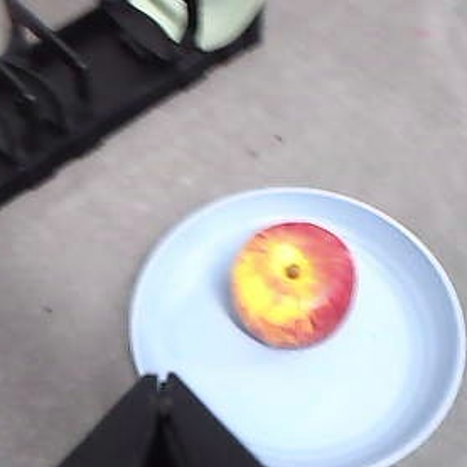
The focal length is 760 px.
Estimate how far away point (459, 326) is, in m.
0.46
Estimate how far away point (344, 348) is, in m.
0.47
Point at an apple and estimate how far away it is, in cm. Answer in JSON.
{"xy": [294, 275], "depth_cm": 45.3}
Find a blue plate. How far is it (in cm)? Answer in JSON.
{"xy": [327, 412], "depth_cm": 45.5}
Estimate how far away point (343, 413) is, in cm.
45.4
